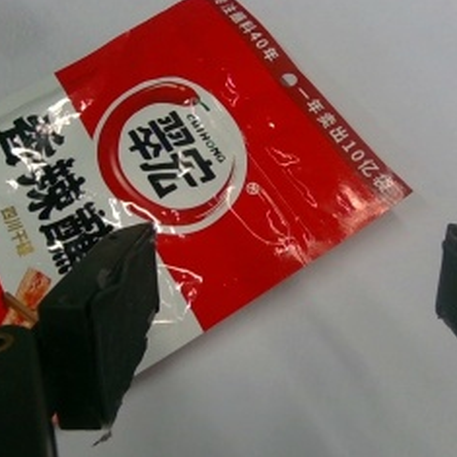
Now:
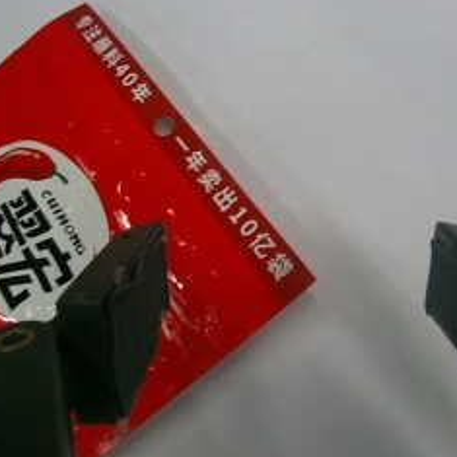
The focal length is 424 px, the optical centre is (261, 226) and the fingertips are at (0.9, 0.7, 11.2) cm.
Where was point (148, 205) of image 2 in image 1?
[277, 133]
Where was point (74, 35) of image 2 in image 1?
[214, 8]
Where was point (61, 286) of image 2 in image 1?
[204, 185]
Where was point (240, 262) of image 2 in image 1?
[351, 178]
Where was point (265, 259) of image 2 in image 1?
[371, 177]
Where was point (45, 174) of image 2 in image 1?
[190, 102]
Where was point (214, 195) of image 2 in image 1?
[330, 131]
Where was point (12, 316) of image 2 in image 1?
[161, 202]
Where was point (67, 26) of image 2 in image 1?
[206, 0]
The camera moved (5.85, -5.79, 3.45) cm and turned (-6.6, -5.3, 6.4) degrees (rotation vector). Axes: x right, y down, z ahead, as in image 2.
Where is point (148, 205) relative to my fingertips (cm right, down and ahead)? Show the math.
In image 1: (277, 133)
Lens distortion: small
Corrected for the turn = (277, 133) rotated by (6.6, 5.3, -6.4) degrees = (304, 76)
Parallax in x = 304 − 148 = 156 px
Pixels from centre = 304 − 261 = 43 px
Depth = (focal length × move right − pixels from centre × move ahead) / parallax = (424 × 5.85 − 43 × 3.45) / 156 = (2480.4 − 148.35) / 156 = 2332.05 / 156 = 14.9 cm
Right of the camera = (x − centre x) × depth / focal length = (148 − 261) × 14.9 / 424 = -4.0 cm
Down from the camera = (y − centre y) × depth / focal length = (205 − 226) × 14.9 / 424 = -0.7 cm
Offset = (right, down, depth) − fingertips = (-4.0, -0.7, 14.9) − (0.9, 0.7, 11.2) = (-4.9, -1.4, 3.7) cm
Between the fingers? no
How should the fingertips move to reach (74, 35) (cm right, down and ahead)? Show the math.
In image 1: (214, 8)
Lens distortion: small
Corrected for the turn = (214, 8) rotated by (6.6, 5.3, -6.4) degrees = (223, -51)
Parallax in x = 223 − 74 = 149 px
Pixels from centre = 223 − 261 = -38 px
Depth = (focal length × move right − pixels from centre × move ahead) / parallax = (424 × 5.85 − (-38) × 3.45) / 149 = (2480.4 − (-131.1)) / 149 = 2611.5 / 149 = 17.5 cm
Right of the camera = (x − centre x) × depth / focal length = (74 − 261) × 17.5 / 424 = -7.7 cm
Down from the camera = (y − centre y) × depth / focal length = (35 − 226) × 17.5 / 424 = -7.9 cm
Offset = (right, down, depth) − fingertips = (-7.7, -7.9, 17.5) − (0.9, 0.7, 11.2) = (-8.6, -8.6, 6.3) cm
Between the fingers? no
